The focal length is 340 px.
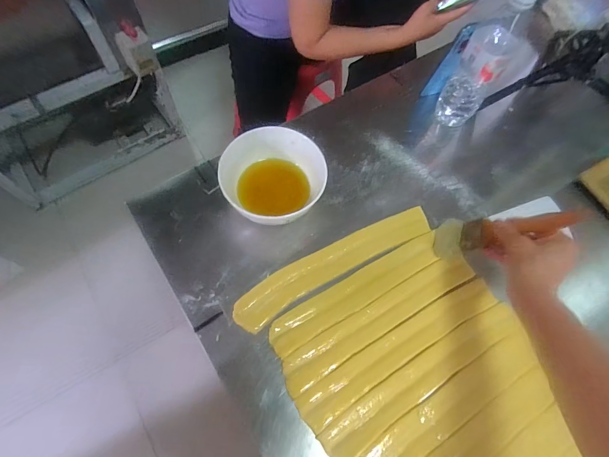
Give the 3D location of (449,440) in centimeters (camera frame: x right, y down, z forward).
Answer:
(17.8, 26.0, 42.3)

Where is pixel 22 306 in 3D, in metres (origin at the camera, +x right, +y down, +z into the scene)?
(-1.035, 0.285, 1.265)

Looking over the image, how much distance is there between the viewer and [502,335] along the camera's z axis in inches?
18.43

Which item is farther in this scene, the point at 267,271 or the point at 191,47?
the point at 191,47

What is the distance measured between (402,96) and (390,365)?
1.590ft

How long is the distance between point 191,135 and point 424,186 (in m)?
1.339

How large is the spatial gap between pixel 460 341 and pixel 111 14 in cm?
128.8

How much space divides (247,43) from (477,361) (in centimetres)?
97.0

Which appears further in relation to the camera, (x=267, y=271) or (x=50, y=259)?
(x=50, y=259)

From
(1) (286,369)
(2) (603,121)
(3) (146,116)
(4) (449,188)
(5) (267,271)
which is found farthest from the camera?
(3) (146,116)

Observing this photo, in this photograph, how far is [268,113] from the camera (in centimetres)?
109.7

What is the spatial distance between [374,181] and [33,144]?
149.7cm

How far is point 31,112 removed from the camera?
1.167 metres

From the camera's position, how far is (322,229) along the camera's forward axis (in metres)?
0.533

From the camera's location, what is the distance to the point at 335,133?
0.613 m

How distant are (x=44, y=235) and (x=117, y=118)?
549 mm

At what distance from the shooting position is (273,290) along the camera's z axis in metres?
0.479

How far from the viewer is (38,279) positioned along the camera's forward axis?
1306 mm

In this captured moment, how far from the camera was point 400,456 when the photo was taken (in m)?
0.410

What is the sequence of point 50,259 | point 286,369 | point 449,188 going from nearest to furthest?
point 286,369
point 449,188
point 50,259

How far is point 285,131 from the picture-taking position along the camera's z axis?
1.697 ft

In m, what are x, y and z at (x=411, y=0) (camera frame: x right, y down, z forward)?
(0.252, -0.537, 0.810)
